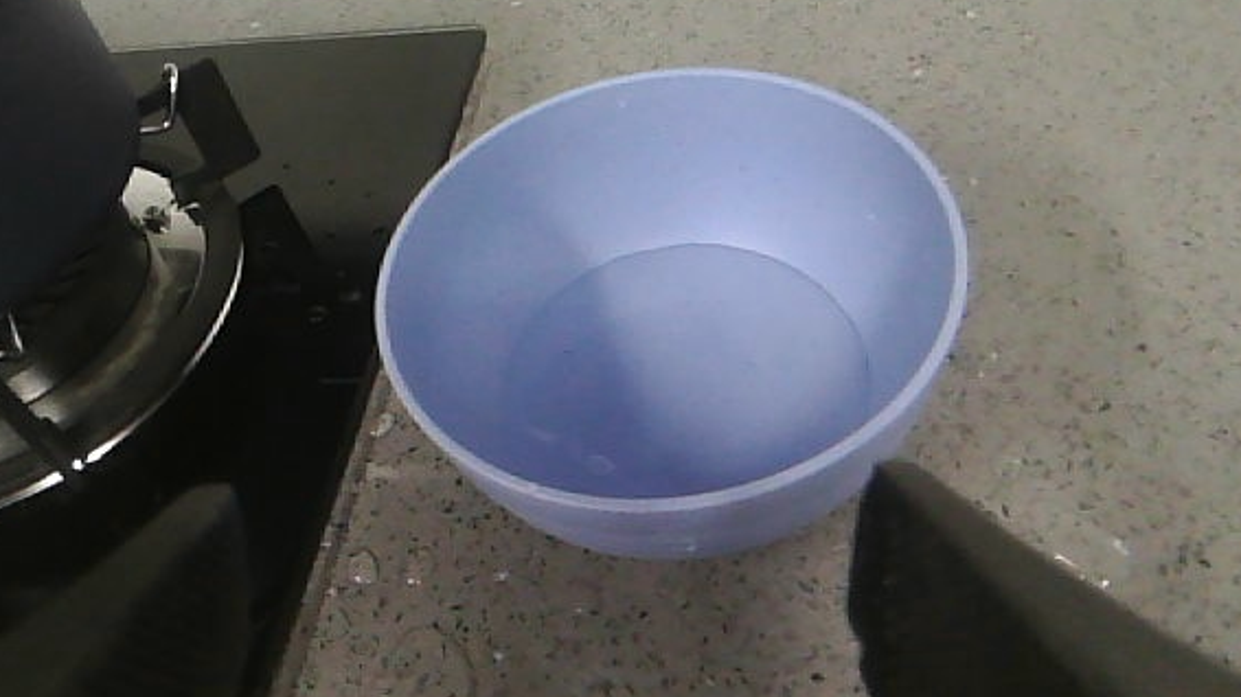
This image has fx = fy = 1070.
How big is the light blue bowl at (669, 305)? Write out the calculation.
Physical span ≈ 14.0 cm
Edge pixels: (376, 313), (961, 313)
Span in pixels = 961 - 376 = 585 px
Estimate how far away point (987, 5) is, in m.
0.424
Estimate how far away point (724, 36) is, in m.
0.445
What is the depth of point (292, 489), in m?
0.326
